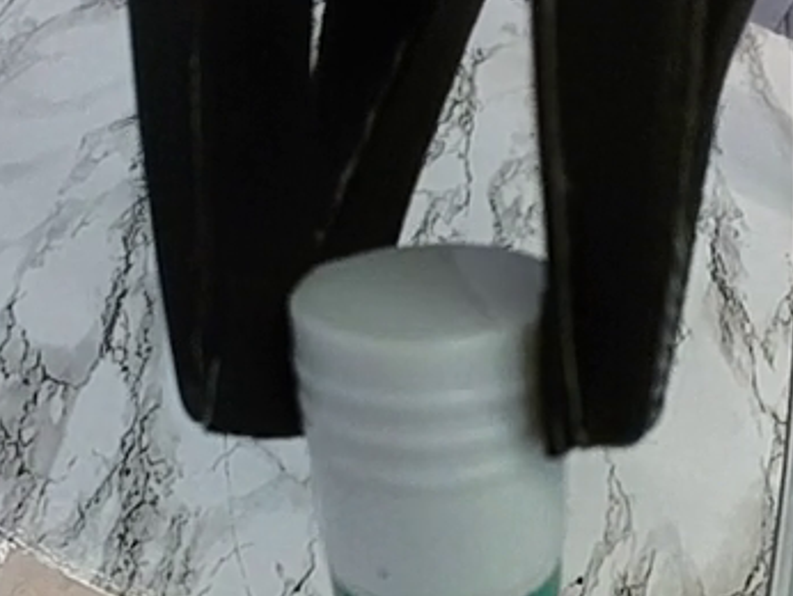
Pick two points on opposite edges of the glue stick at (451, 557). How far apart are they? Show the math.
Physical size ≈ 1.7 cm
Opposite edges: (330, 570), (561, 547)
Apparent size = √((561 - 330)² + (570 - 547)²) = 232 px
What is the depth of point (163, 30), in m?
0.04
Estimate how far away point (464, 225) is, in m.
0.37
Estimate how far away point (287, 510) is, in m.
0.29
